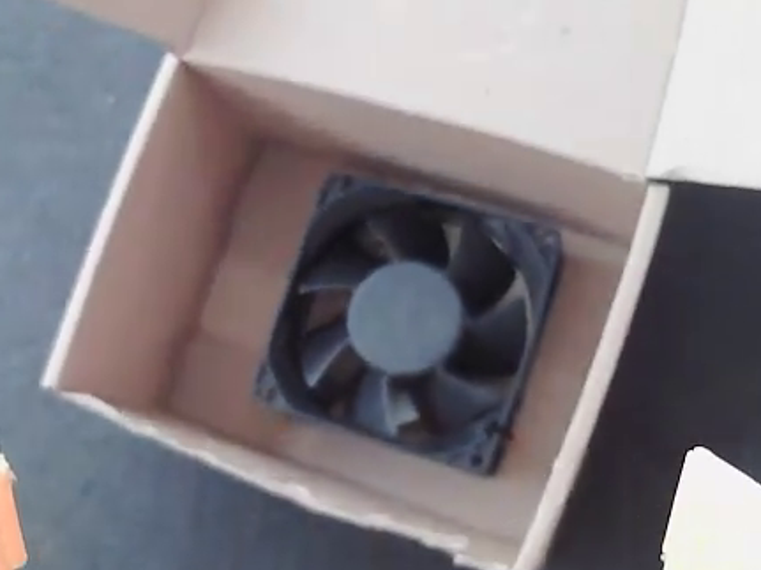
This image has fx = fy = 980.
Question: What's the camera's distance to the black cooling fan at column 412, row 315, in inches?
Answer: About 13.6in

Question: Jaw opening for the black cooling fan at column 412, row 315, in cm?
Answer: About 9.2cm

